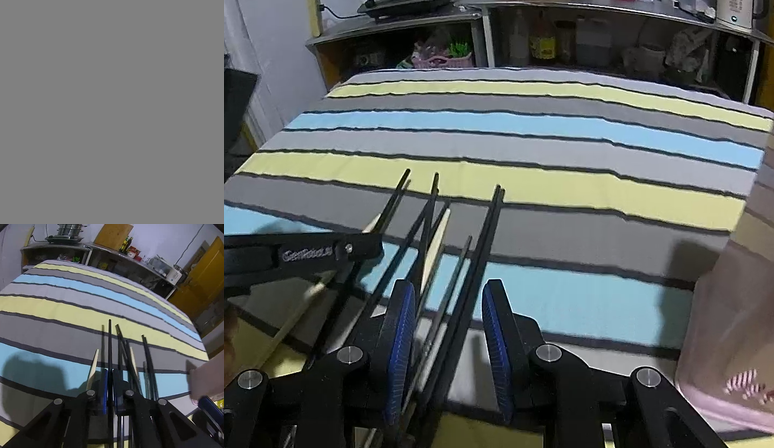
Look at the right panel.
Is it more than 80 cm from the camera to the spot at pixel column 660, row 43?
Yes
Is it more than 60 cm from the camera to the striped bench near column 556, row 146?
No
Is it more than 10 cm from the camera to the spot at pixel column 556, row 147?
Yes
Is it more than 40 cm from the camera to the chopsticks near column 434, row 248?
No
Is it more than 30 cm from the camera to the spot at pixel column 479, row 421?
No
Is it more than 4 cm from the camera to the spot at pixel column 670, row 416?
Yes
